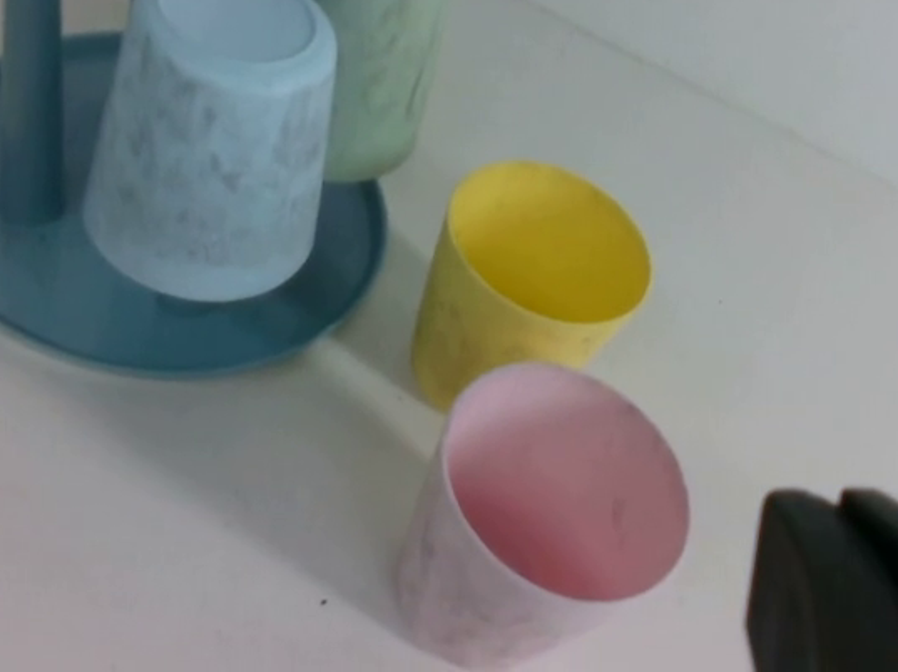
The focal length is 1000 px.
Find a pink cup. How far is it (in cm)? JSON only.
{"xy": [552, 517], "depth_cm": 33.4}
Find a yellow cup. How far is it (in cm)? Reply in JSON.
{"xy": [540, 266], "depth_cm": 38.5}
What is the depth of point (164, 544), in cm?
31.9
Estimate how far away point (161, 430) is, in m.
0.34
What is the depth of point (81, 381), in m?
0.34
